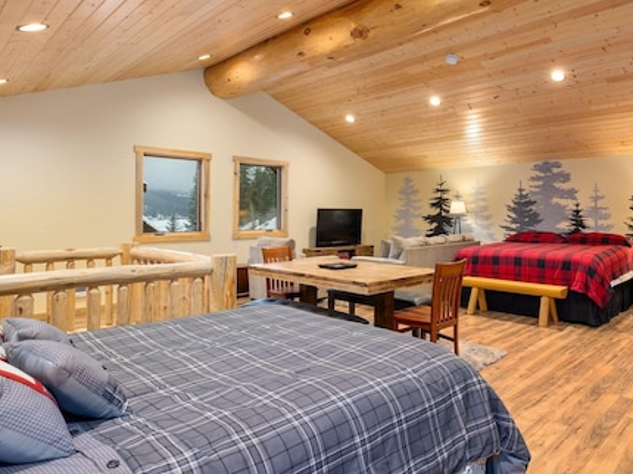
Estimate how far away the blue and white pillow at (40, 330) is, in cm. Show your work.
Edge pixels: (2, 332), (67, 335)
Actual size: about 22.7 cm
Apparent size = sqrt((67 - 2)^2 + (335 - 332)^2) = 65 px
Focal length: about 480 px
Distance from the camera = focal length * actual size / apparent size = 480 * 22.7 / 65 = 167.6 cm
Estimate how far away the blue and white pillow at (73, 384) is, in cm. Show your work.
Edge pixels: (28, 340), (114, 417)
Actual size: about 31.5 cm
Apparent size = sqrt((114 - 28)^2 + (417 - 340)^2) = 115 px
Distance from the camera = focal length * actual size / apparent size = 480 * 31.5 / 115 = 131.5 cm
